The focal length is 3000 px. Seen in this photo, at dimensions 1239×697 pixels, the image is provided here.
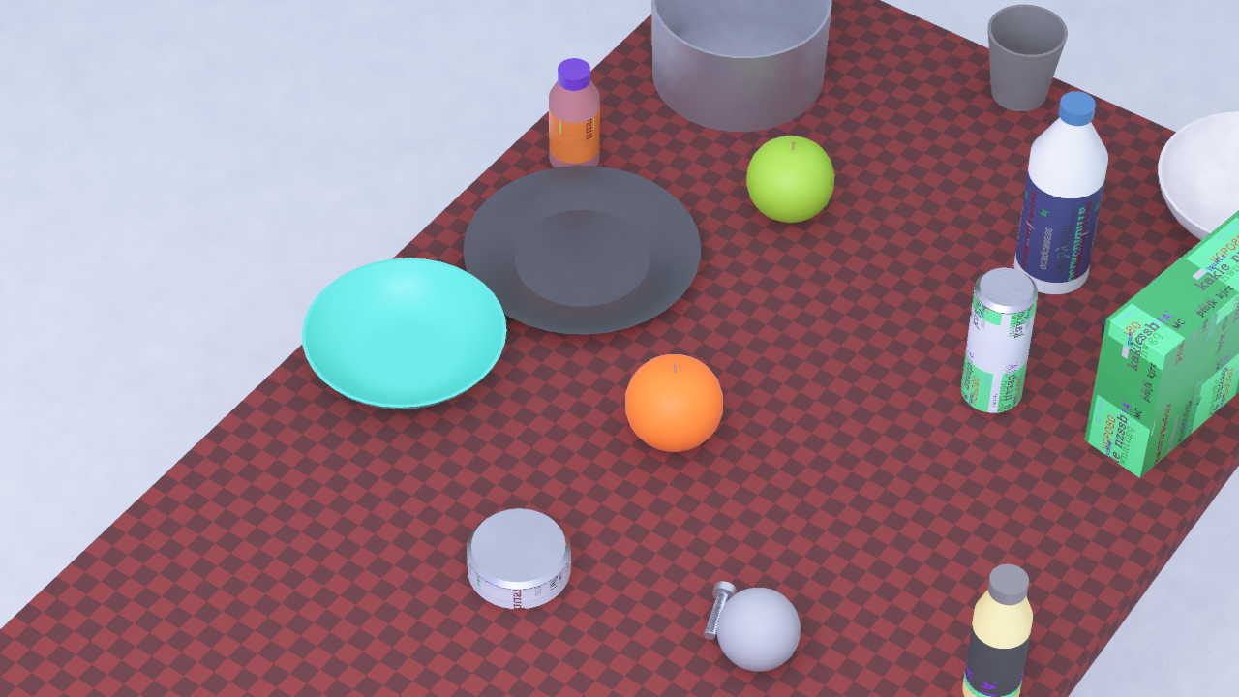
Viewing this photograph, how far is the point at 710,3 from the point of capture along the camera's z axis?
115.22 inches

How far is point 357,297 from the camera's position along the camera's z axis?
265.9 centimetres

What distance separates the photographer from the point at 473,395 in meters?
2.607

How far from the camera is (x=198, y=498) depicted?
2526 mm

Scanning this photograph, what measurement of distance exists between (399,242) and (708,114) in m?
1.102

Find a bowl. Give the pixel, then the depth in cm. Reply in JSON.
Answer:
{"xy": [404, 333], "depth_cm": 265.1}

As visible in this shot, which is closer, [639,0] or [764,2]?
[764,2]

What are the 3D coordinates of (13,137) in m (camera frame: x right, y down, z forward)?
(-0.806, -0.280, 3.992)

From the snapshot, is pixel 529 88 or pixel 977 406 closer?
pixel 977 406

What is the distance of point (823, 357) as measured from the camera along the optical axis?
2640 mm

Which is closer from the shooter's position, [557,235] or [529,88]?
[557,235]

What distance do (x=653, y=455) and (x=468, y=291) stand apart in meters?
0.235

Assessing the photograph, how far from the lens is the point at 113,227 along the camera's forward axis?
3.879 meters

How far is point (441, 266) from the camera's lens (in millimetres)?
2663

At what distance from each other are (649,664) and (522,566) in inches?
5.12

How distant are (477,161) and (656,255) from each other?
1.282 m

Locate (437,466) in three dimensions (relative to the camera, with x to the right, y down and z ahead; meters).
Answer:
(-0.155, 0.100, 2.552)

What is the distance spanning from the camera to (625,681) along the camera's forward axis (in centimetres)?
239.9
